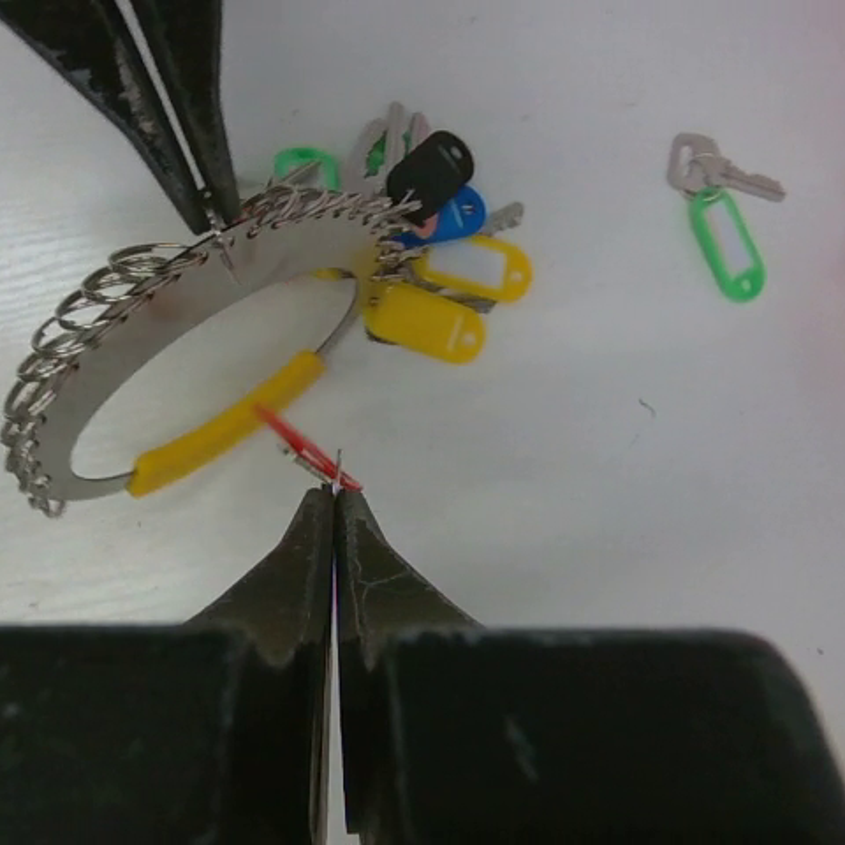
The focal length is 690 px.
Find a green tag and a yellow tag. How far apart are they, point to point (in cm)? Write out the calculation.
Green tag: at (734, 259), depth ~ 27.5 cm
Yellow tag: at (412, 317), depth ~ 25.2 cm
Gap in the image plane ~ 13.5 cm
Depth gap = 27.5 - 25.2 = 2.3 cm
Straight-line distance = sqrt(gap in the image plane**2 + depth gap**2) = sqrt(13.5**2 + 2.3**2) = 13.7 cm
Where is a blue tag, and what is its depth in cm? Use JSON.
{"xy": [463, 215], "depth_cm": 25.5}
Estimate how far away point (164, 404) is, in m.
0.24
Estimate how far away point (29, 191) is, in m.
0.24
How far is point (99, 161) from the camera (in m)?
0.24
